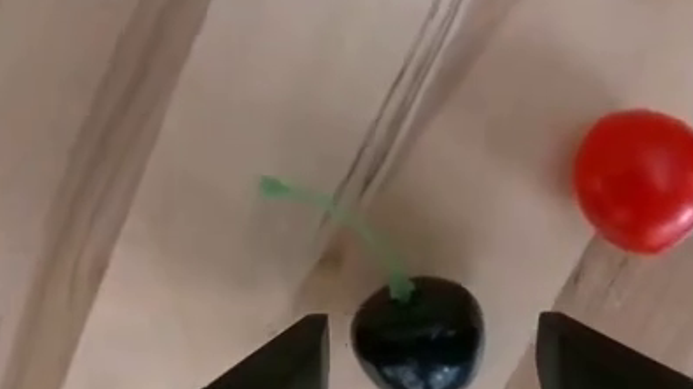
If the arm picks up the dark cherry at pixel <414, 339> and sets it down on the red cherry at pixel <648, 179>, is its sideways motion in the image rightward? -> yes
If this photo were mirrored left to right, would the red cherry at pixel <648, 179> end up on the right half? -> no
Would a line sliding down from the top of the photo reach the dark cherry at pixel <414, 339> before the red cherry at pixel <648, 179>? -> no
